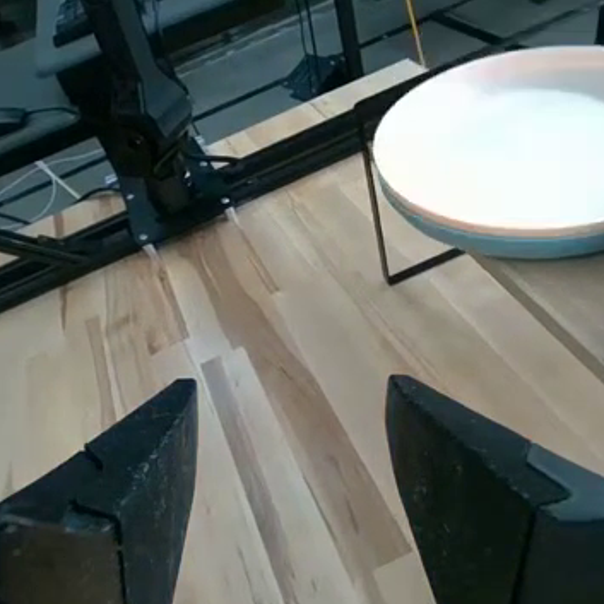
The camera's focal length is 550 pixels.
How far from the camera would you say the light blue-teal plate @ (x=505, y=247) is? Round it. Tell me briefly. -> 29 cm.
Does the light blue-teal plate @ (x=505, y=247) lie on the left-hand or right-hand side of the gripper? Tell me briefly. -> Going by the photo, right.
